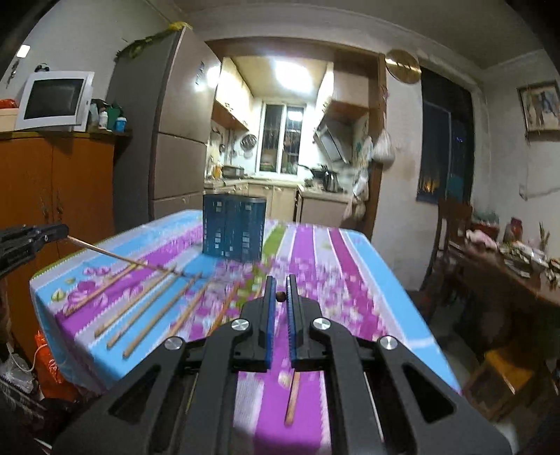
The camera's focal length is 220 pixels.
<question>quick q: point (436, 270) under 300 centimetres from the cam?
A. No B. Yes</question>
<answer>B.</answer>
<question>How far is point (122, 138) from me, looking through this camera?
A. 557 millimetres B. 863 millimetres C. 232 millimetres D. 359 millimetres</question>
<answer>B.</answer>
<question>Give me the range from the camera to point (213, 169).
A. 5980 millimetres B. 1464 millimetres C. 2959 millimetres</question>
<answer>C.</answer>
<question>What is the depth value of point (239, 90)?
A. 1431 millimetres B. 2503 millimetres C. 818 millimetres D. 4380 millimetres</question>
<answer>B.</answer>
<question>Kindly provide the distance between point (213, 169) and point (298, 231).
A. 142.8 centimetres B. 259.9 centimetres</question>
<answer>B.</answer>
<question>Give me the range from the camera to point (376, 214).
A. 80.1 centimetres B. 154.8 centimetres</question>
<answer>B.</answer>
